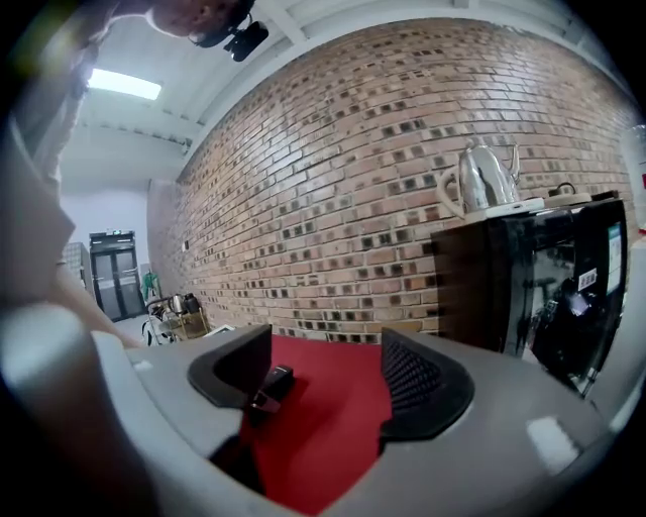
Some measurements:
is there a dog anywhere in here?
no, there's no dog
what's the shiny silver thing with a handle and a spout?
it looks like a metal kettle.
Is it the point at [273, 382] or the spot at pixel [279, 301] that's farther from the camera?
spot at pixel [279, 301]
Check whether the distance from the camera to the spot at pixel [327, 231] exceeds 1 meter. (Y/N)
N
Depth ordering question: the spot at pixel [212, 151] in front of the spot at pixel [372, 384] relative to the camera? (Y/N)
N
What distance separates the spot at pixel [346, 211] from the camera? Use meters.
0.594
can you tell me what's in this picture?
a gripper with two black fingers is over a red surface in a room with a brick wall, with a shiny kettle on top of a black appliance at the right and part of a person at the upper left.
